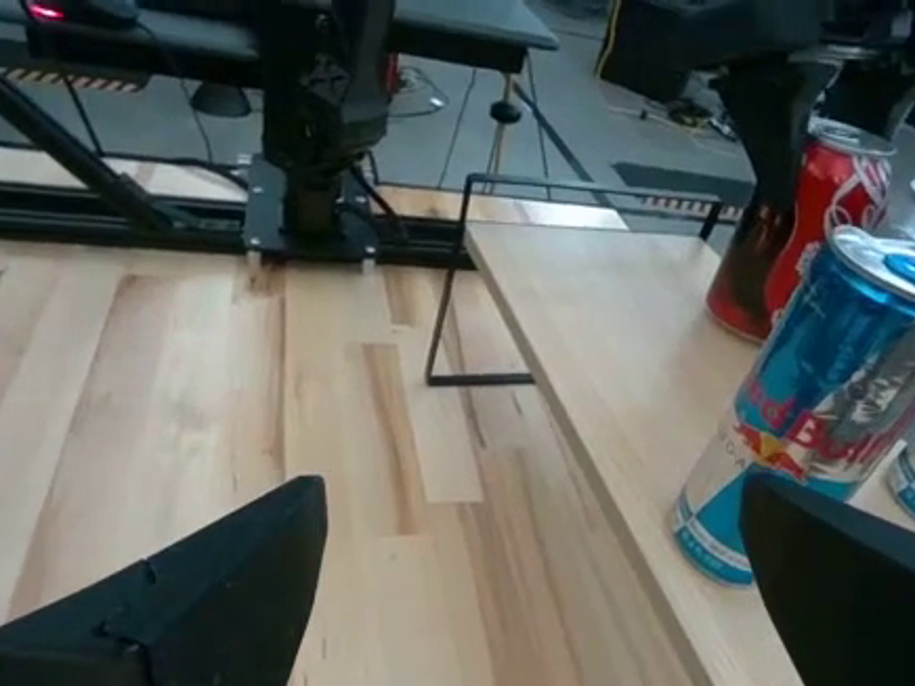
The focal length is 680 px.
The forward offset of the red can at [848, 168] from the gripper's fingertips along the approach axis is 27.0 centimetres.
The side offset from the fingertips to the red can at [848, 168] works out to 18.1 centimetres right.
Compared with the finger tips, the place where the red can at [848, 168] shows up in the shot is higher.
